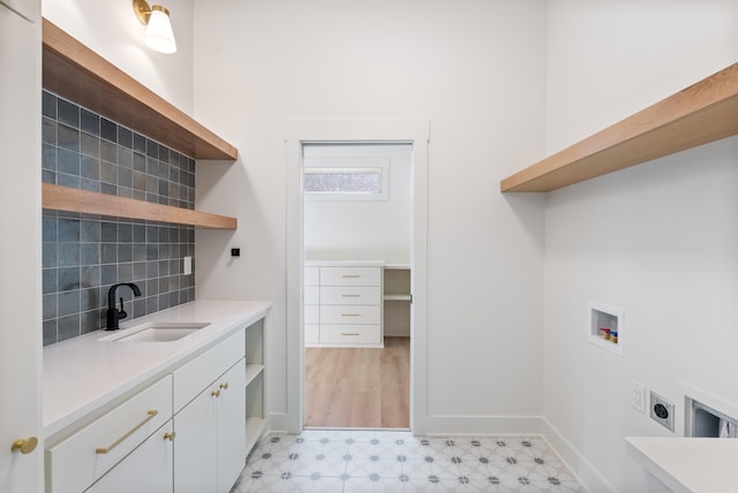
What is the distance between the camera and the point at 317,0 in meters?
2.24

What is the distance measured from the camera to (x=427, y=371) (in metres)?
2.25

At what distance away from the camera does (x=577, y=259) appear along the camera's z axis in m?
1.90

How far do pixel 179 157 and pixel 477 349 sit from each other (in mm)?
2264

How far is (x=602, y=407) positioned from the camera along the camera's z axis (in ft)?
5.56

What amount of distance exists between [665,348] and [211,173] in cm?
256

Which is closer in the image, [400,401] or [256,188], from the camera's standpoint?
[256,188]

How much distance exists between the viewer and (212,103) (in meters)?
2.28

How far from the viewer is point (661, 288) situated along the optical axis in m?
1.34

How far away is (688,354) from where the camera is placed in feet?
4.03

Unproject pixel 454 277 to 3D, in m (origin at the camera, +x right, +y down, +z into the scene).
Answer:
(0.56, 0.20, 2.26)

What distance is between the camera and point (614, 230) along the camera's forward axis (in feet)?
5.24

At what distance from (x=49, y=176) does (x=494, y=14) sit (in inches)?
99.8

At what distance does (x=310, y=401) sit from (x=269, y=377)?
66cm

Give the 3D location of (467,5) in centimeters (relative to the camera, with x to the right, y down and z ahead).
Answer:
(64, -156, 222)

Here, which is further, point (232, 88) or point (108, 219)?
point (232, 88)

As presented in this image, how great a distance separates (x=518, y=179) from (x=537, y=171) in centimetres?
25

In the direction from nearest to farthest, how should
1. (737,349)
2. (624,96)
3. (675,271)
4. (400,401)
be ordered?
1. (737,349)
2. (675,271)
3. (624,96)
4. (400,401)

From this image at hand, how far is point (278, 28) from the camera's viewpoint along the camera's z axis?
2.26m

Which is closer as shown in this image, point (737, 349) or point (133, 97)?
point (737, 349)

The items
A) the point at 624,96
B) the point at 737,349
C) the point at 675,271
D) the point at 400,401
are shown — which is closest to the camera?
the point at 737,349

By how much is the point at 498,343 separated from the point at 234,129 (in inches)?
87.9

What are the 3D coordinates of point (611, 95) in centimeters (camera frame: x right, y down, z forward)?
(115, -72, 164)
